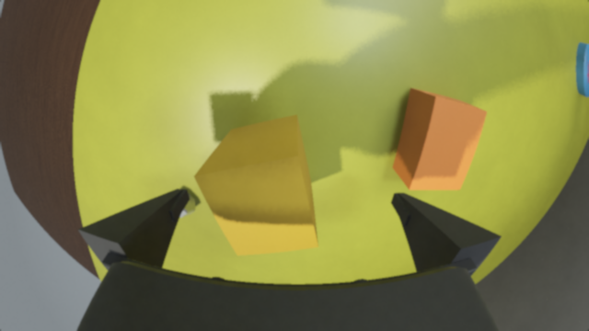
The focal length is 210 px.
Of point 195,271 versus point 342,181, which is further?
point 195,271

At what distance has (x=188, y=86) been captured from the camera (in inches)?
4.80

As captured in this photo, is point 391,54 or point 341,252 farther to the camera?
point 341,252

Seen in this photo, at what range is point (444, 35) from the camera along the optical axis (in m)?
0.10

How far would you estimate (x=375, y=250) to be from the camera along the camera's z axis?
0.652 feet

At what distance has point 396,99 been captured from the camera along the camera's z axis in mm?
126

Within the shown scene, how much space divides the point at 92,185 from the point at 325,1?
0.29 meters

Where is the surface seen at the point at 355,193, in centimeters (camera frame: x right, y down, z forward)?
(4.9, 2.2, 16.2)

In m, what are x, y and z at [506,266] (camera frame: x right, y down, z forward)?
(0.459, 0.218, 0.246)

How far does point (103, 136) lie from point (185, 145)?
3.81 inches

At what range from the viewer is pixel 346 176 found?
0.507 feet

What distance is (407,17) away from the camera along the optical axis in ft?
0.32

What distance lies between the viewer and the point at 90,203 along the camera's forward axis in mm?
179

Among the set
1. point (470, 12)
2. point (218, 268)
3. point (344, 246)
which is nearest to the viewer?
point (470, 12)

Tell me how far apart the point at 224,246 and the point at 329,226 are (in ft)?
0.36

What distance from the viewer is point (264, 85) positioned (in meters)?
0.12

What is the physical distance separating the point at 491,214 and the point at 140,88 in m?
0.40

